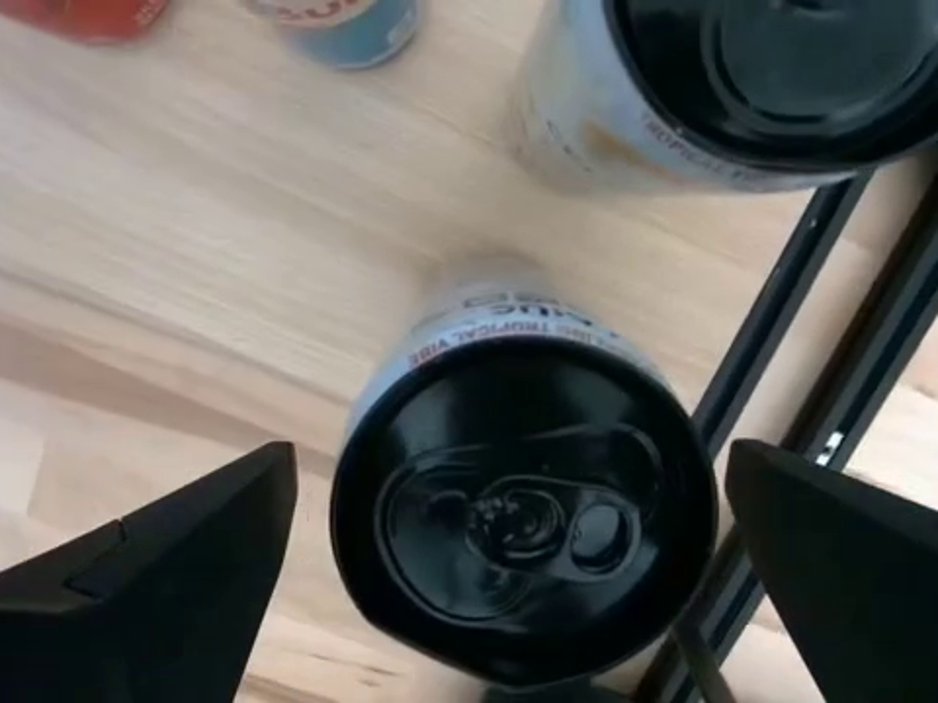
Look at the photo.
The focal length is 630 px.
is the lid at (524, 500) over 100 mm wide Answer: no
Which of the two, the lid at (524, 500) or the can at (350, 32), is further from the camera? Use a full sentence. Answer: Out of the lid at (524, 500) and the can at (350, 32), the one further from the camera is the can.
What's the as-the-crow-flies distance from the lid at (524, 500) to the can at (350, 32)? Use a full sentence. Answer: The actual distance between the lid at (524, 500) and the can at (350, 32) is close to 136 mm.
